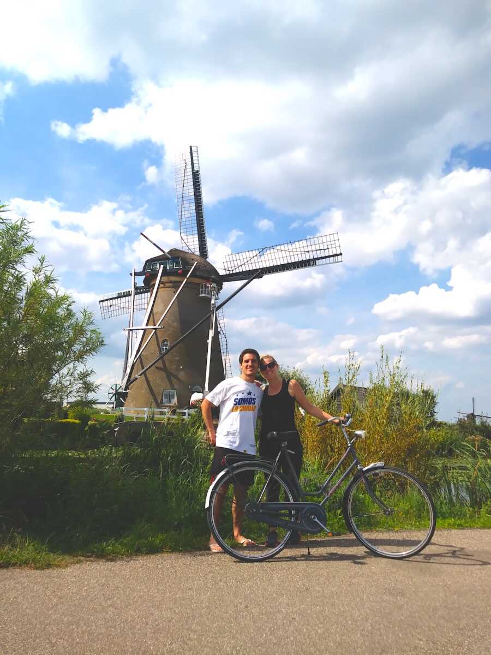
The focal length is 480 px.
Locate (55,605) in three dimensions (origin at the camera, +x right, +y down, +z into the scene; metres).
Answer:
(-1.11, 1.62, 2.82)

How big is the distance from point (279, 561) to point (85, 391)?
2.82 meters

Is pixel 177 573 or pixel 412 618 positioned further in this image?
pixel 177 573

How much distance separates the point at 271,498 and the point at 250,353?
130 centimetres

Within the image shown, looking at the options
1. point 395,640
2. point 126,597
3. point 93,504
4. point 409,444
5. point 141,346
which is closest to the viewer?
point 395,640

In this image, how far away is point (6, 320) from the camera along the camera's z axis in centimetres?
459

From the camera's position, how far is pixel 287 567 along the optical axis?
3645 mm

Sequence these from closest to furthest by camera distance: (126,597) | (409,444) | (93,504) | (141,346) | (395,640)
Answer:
(395,640)
(126,597)
(93,504)
(409,444)
(141,346)

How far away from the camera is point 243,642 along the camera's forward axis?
2.43 meters

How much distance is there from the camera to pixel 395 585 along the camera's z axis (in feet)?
10.7

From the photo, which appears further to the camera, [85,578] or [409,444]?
[409,444]

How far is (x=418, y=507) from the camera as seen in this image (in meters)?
4.54

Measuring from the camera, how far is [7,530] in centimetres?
407

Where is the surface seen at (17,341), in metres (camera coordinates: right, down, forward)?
(-2.20, 0.13, 4.65)

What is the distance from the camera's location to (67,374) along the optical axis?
5250 mm

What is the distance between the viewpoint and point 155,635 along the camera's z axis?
2480mm

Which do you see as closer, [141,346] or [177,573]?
[177,573]

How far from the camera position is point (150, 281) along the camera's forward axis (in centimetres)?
2778

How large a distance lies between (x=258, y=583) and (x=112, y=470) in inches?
84.5

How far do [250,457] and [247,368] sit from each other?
80 centimetres

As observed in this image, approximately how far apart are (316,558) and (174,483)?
193 centimetres

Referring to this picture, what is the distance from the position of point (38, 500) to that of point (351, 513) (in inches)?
112

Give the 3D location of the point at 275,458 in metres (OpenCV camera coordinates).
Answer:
(0.28, 1.22, 4.50)
